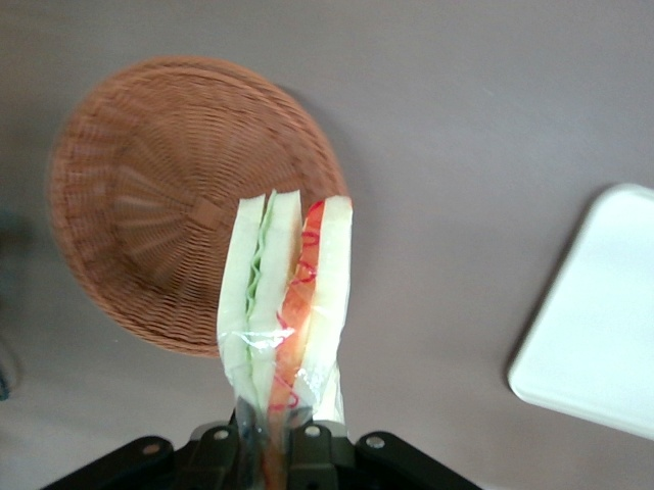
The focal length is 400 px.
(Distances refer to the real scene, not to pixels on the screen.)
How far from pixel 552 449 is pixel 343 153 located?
455 millimetres

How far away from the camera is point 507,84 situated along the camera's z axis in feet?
1.26

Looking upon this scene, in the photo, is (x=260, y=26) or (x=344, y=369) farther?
(x=344, y=369)

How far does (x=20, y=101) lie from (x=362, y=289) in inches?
16.27

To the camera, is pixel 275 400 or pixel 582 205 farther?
pixel 582 205

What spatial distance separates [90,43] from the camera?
39.2 centimetres

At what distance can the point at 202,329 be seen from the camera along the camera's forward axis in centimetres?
43.4

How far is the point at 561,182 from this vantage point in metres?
0.41

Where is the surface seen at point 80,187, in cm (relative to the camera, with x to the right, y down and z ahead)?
(-24.9, -6.3, 39.4)

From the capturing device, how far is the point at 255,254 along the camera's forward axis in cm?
14.9

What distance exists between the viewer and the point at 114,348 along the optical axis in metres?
0.49

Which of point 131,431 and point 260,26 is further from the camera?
point 131,431

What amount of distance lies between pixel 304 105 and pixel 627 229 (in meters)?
0.36

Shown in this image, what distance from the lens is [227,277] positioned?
146 millimetres

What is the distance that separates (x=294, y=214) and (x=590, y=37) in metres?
0.38

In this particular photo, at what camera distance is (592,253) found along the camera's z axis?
42.4 cm

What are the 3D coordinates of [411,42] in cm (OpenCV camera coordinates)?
(7.8, -19.9, 37.7)

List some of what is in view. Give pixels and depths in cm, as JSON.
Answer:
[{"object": "basket", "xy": [133, 235], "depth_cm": 43.1}]
